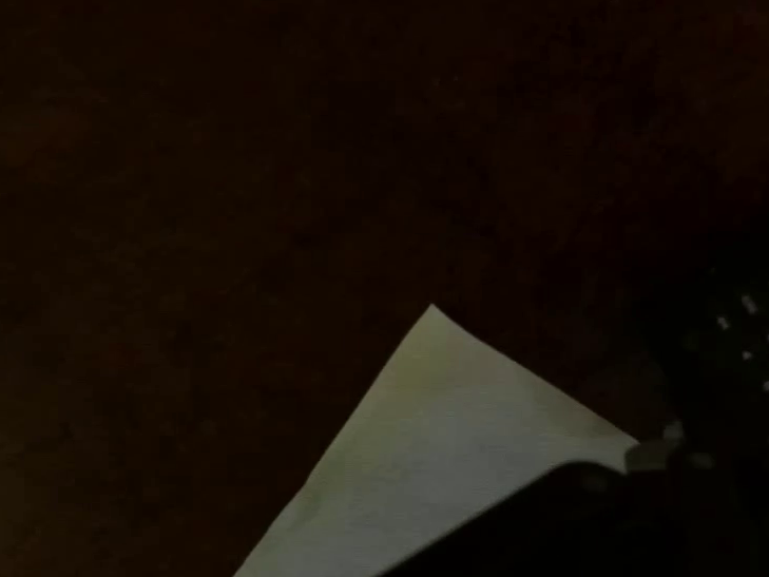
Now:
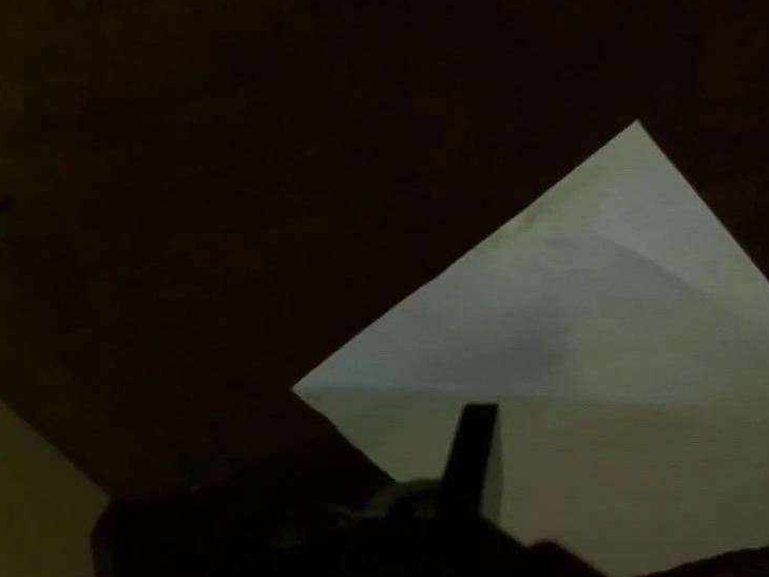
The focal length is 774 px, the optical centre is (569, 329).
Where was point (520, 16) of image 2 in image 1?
[188, 189]
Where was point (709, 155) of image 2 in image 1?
[569, 333]
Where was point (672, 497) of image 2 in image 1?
out of view
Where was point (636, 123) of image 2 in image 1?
[432, 307]
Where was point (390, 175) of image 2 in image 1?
[80, 483]
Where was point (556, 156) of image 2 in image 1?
[326, 393]
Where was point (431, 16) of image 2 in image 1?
[50, 224]
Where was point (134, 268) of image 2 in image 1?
out of view
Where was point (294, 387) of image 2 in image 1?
out of view
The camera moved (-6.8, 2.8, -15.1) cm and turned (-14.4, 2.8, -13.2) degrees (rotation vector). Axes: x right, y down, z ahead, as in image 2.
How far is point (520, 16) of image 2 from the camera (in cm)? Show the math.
Same point in image 1: (188, 189)
Lens distortion: small
With the camera's turn undone = (188, 189) rotated by (14.4, -2.8, 13.2) degrees = (171, -134)
Parallax in x = 171 - 520 = -349 px
Pixels from centre = 171 - 569 = -398 px
Depth = (focal length * move right - pixels from centre * move ahead) / parallax = (774 * (-6.8) - (-398) * (-15.1)) / (-349) = (-5263.2 - 6009.8) / (-349) = -11273 / (-349) = 32.3 cm
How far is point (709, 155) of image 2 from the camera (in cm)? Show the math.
Same point in image 1: (569, 333)
Lens distortion: small
With the camera's turn undone = (569, 333) rotated by (14.4, -2.8, 13.2) degrees = (553, 132)
Parallax in x = 553 - 709 = -156 px
Pixels from centre = 553 - 569 = -16 px
Depth = (focal length * move right - pixels from centre * move ahead) / parallax = (774 * (-6.8) - (-16) * (-15.1)) / (-156) = (-5263.2 - 241.6) / (-156) = -5504.8 / (-156) = 35.3 cm
